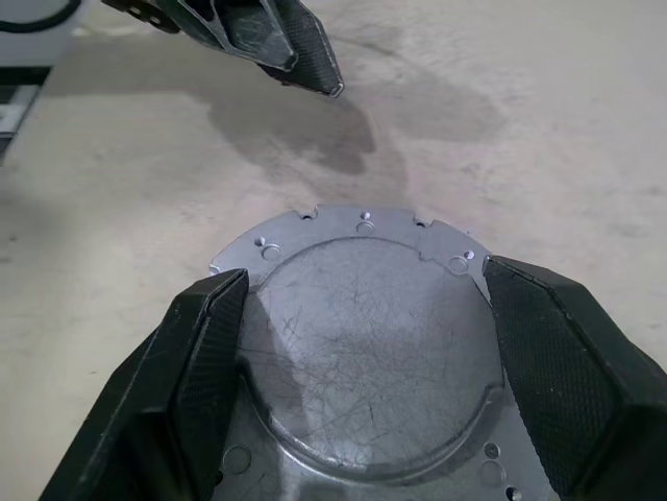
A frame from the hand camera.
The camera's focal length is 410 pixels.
Query: I want the one farther from the camera, the spot at (528,276) or the spot at (85,289).
Result: the spot at (85,289)
Query: Camera-to-lid at (367,334) range, in millimeters?
Result: 95 millimetres
Query: Range to the spot at (324,410), in millimeters?
Result: 85 millimetres
Query: hey which is further back, the spot at (368,403) or the spot at (473,255)
Result: the spot at (473,255)
Query: The spot at (482,477) — depth, in millimeters?
Result: 78 millimetres
